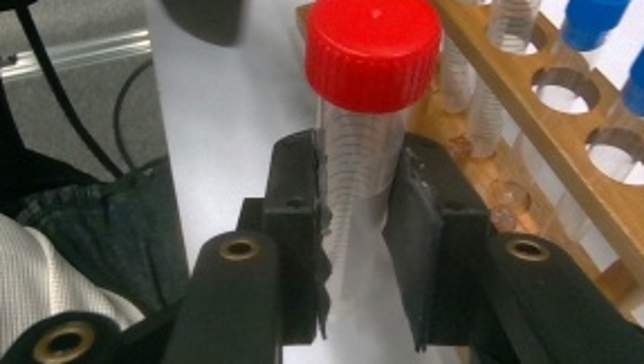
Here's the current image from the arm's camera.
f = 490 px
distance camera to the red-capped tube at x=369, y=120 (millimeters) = 67
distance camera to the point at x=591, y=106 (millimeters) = 172
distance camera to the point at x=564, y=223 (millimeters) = 188
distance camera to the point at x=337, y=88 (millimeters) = 61
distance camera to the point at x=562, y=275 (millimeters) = 65
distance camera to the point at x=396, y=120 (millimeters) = 70
